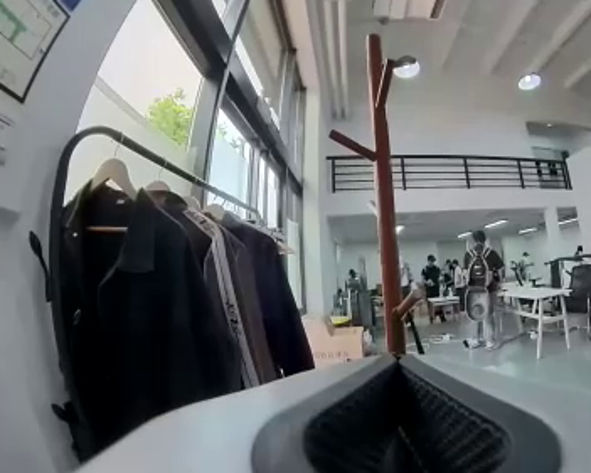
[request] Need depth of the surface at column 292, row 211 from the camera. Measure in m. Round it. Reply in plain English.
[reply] I'd say 3.8 m.
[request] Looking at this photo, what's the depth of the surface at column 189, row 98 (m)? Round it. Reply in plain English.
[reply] It's about 1.5 m away.
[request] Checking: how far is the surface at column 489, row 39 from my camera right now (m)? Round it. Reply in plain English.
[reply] 3.2 m or so.
